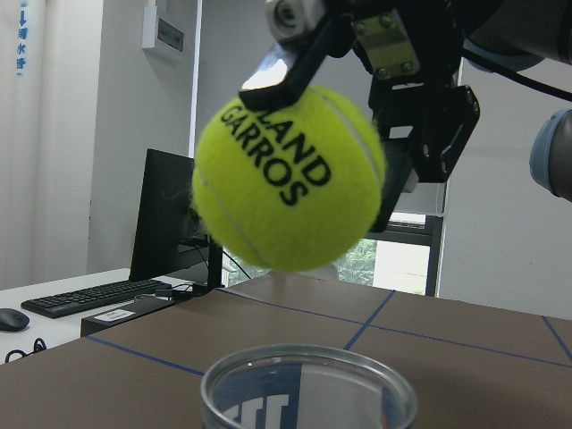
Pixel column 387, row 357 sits 73.6 centimetres from the camera.
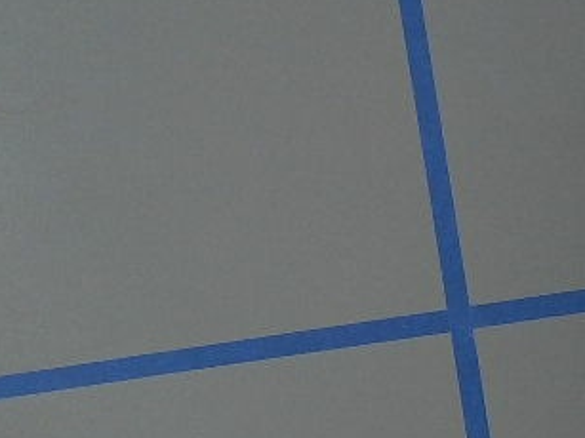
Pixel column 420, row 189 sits 39.3 centimetres from the camera.
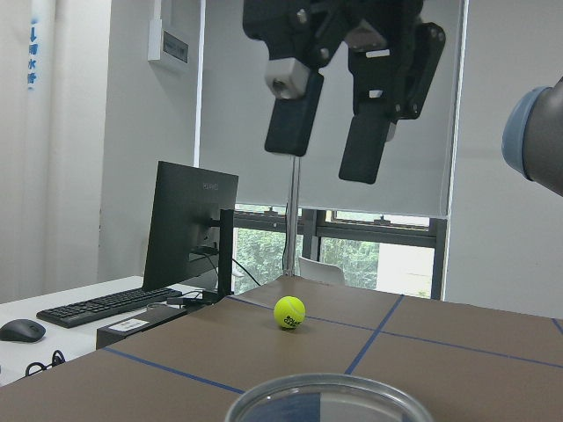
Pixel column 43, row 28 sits 211.1 centimetres from the camera.
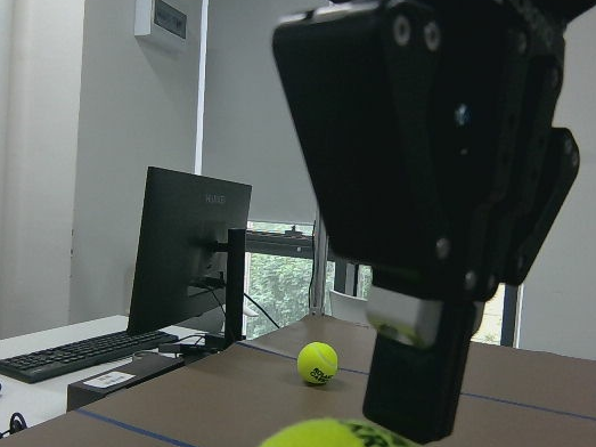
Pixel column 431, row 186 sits 13.5 centimetres from the camera.
